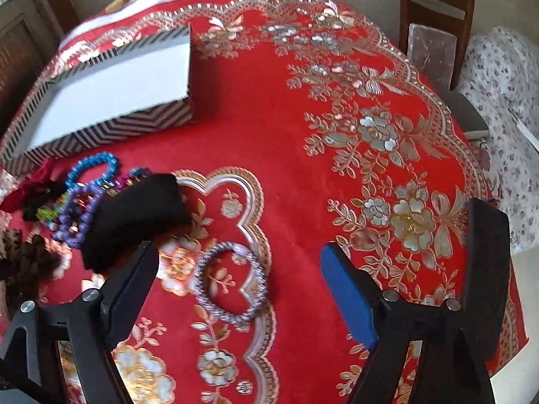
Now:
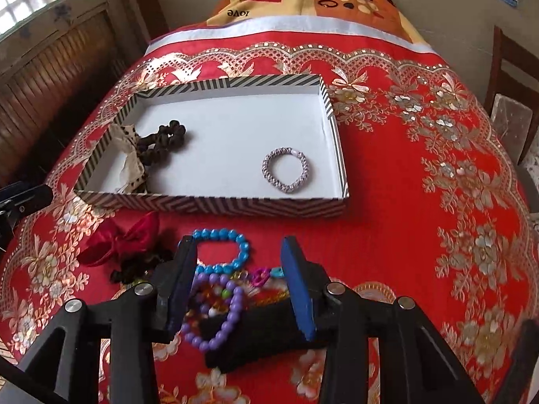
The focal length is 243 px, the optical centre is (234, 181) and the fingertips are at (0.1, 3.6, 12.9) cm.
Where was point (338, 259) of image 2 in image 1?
[193, 155]
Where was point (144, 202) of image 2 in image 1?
[45, 153]
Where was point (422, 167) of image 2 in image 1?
[288, 72]
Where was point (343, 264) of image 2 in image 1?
[197, 158]
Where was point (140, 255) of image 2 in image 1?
[40, 190]
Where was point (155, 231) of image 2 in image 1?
[49, 169]
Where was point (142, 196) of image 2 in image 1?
[41, 147]
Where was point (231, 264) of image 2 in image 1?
[101, 178]
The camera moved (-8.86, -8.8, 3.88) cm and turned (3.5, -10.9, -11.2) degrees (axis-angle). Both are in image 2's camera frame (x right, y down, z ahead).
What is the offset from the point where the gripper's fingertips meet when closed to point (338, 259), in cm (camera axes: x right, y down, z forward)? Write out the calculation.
Match in image 1: (193, 155)
Lens distortion: too large to triangulate
Depth ≈ 20.3 cm
Right of the camera ≈ 9.7 cm
Down from the camera ≈ 7.3 cm
Offset = (right, down, depth) − fingertips = (9.7, 7.3, 20.3) − (0.1, 3.6, 12.9) = (9.6, 3.7, 7.4) cm
Between the fingers? no
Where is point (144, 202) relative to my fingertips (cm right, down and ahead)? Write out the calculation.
Match in image 1: (45, 153)
Lens distortion: too large to triangulate
Depth ≈ 25.7 cm
Right of the camera ≈ -10.1 cm
Down from the camera ≈ 2.4 cm
Offset = (right, down, depth) − fingertips = (-10.1, 2.4, 25.7) − (0.1, 3.6, 12.9) = (-10.2, -1.2, 12.8) cm
Between the fingers? no
